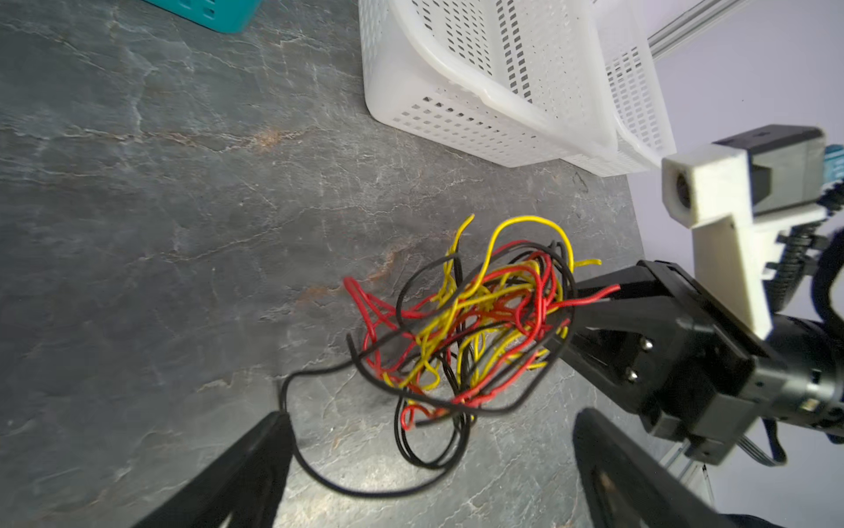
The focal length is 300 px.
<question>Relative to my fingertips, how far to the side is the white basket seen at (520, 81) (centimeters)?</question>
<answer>11.7 cm right, more or less.</answer>
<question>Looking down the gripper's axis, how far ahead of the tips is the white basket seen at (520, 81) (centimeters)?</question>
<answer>That'd be 34.9 cm.</answer>
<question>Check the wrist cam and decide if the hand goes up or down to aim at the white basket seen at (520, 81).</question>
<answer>Up.</answer>
